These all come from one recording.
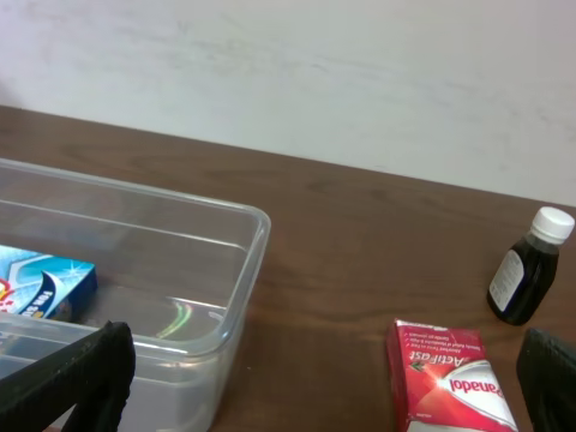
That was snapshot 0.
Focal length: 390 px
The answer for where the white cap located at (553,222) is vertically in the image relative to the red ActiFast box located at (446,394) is up.
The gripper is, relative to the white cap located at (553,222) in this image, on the left.
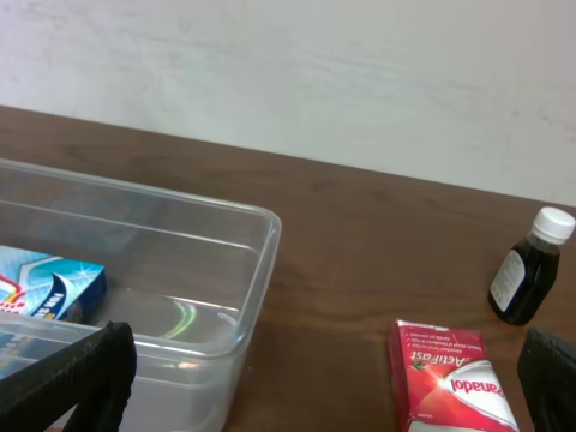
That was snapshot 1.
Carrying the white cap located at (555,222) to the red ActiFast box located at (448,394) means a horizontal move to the left in the frame.
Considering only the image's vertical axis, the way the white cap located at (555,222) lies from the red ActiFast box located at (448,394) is up.
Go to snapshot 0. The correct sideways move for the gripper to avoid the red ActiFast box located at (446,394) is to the left.
